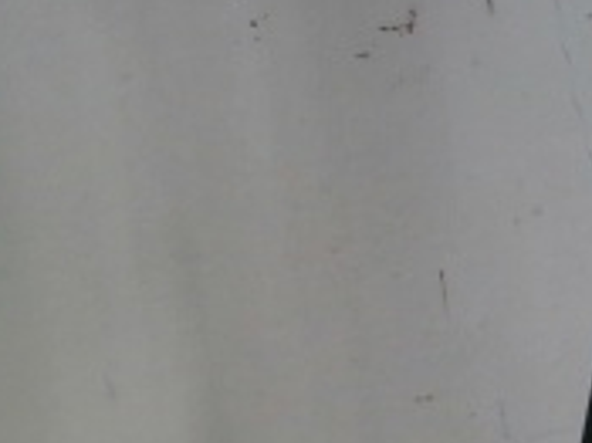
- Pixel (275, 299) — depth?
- About 0.264 meters.
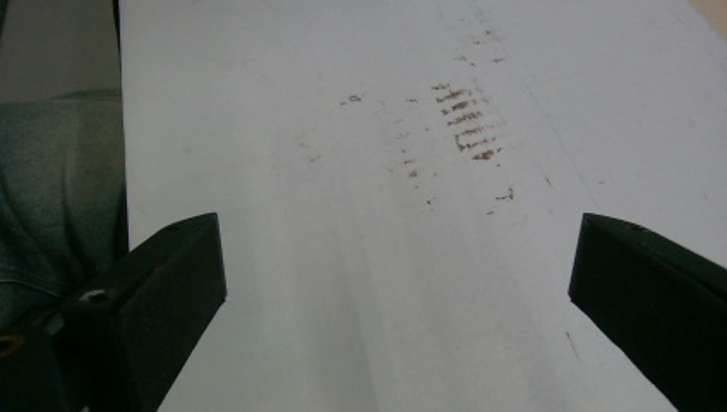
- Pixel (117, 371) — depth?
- About 0.059 meters.
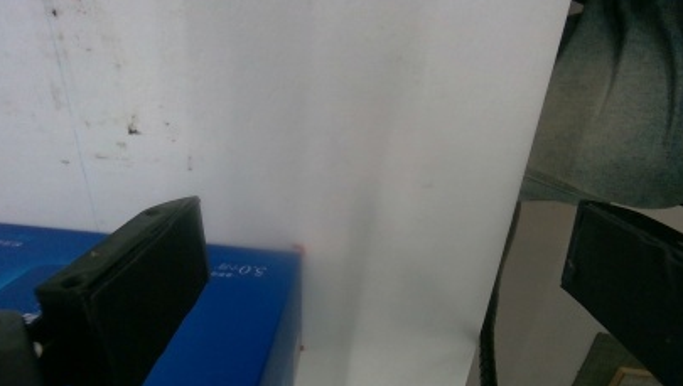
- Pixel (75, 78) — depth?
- About 0.231 meters.
